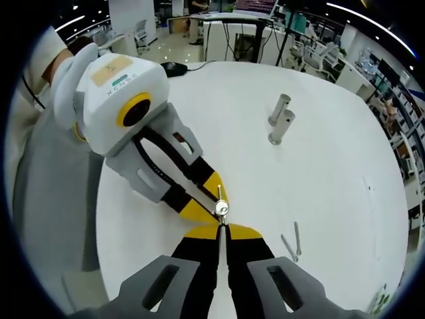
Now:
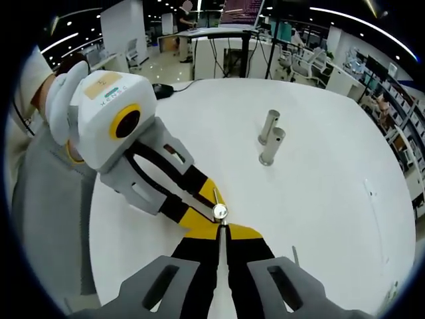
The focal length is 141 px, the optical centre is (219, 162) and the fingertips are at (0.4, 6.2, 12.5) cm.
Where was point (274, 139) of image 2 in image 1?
[284, 120]
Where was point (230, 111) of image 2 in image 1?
[242, 93]
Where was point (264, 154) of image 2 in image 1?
[273, 134]
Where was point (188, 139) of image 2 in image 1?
[196, 121]
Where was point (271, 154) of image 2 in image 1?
[280, 134]
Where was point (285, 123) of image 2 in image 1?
[295, 109]
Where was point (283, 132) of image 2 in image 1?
[293, 115]
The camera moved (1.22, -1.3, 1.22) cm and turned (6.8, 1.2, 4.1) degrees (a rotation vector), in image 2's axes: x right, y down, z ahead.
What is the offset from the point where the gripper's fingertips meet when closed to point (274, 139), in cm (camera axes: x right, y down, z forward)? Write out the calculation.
In image 1: (284, 120)
Lens distortion: too large to triangulate
Depth ≈ 17.8 cm
Right of the camera ≈ 7.4 cm
Down from the camera ≈ -3.1 cm
Offset = (right, down, depth) - fingertips = (7.4, -3.1, 17.8) - (0.4, 6.2, 12.5) = (7.0, -9.3, 5.3) cm
Between the fingers? no
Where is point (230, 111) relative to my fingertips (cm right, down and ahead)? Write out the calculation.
In image 1: (242, 93)
Lens distortion: small
Without the rotation = (242, 93) rotated by (-6.8, -1.2, -4.1) degrees = (234, 112)
Parallax in x = 234 - 230 = 4 px, too small to triangulate
Depth ≈ 30.0 cm
Right of the camera ≈ 2.6 cm
Down from the camera ≈ -11.3 cm
Offset = (right, down, depth) - fingertips = (2.6, -11.3, 30.0) - (0.4, 6.2, 12.5) = (2.2, -17.5, 17.5) cm
Between the fingers? no
